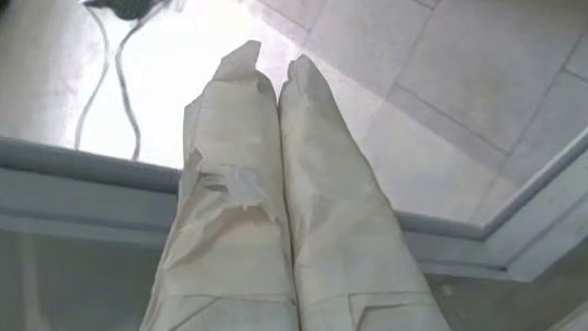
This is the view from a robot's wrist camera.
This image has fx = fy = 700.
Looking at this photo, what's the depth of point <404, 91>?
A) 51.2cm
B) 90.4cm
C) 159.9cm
C) 159.9cm
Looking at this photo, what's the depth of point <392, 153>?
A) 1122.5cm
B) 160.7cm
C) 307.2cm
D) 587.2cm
B) 160.7cm
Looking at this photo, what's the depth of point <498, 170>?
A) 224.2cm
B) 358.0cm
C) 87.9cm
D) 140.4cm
D) 140.4cm
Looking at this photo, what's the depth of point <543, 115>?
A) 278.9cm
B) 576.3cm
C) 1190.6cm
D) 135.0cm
D) 135.0cm
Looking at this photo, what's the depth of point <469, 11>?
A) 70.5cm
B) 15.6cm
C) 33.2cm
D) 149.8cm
D) 149.8cm
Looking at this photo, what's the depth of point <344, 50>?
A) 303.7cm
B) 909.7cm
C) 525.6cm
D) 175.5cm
D) 175.5cm
